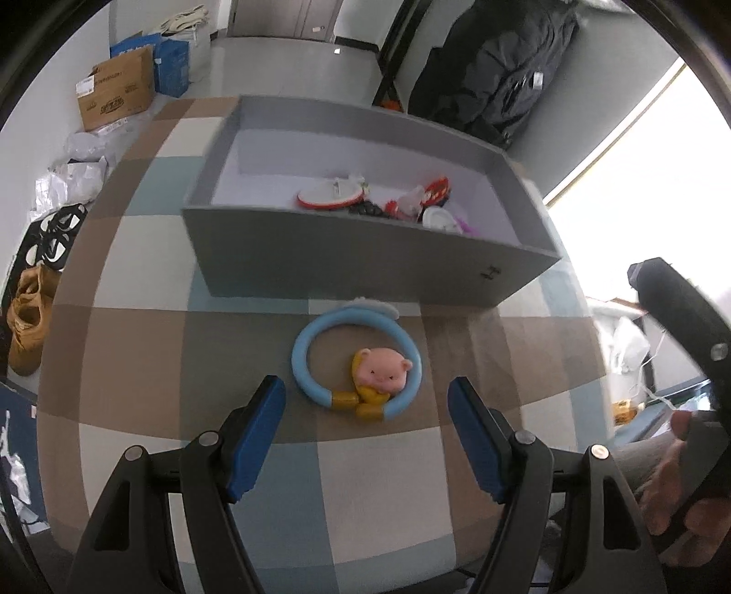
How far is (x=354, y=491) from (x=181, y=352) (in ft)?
0.338

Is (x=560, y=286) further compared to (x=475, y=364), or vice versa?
(x=560, y=286)

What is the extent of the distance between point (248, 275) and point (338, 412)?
7.4cm

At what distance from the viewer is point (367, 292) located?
0.142 metres

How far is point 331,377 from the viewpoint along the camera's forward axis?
13.0 cm

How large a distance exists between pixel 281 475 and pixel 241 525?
0.033 metres

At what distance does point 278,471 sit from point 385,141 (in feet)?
0.632

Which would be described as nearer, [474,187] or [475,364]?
[475,364]

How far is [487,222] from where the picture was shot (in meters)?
0.185

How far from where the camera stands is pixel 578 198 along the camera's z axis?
0.362 metres

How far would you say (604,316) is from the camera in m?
1.013

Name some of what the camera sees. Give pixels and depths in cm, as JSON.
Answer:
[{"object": "red-rimmed disc", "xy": [328, 196], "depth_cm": 16.1}, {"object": "grey open box", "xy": [366, 256], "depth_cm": 11.2}, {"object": "pink pig charm", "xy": [357, 360], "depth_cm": 12.8}]

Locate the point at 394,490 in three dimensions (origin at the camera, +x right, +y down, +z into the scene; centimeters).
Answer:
(1.4, 8.5, 11.5)

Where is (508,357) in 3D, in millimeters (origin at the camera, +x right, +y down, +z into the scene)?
(94, 30, 166)

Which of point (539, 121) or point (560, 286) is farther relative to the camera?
point (539, 121)

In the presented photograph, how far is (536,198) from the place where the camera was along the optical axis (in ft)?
0.902

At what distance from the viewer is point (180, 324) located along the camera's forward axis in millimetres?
116

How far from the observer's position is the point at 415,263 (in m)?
0.120
